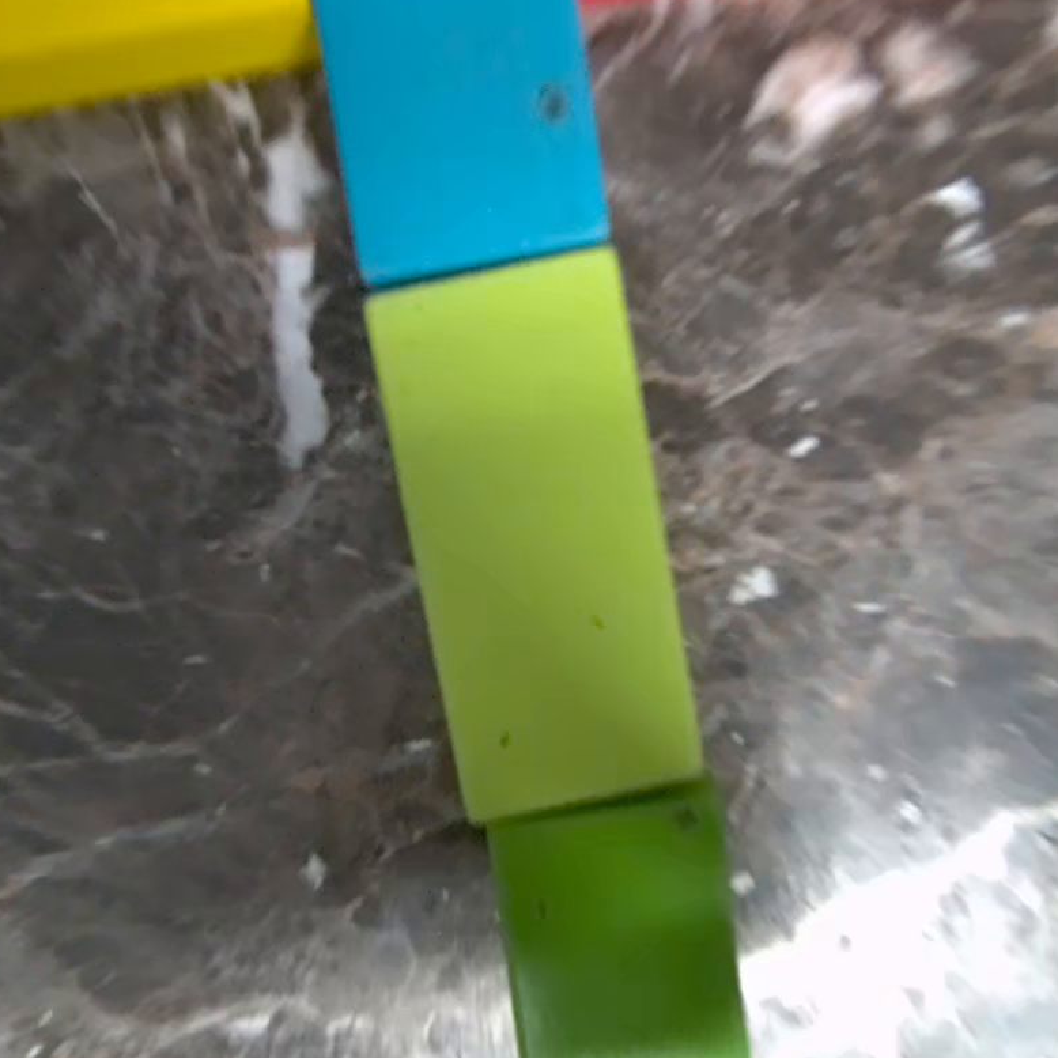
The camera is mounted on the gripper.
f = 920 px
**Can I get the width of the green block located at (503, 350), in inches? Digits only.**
1.2

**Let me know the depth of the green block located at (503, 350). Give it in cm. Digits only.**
10.6

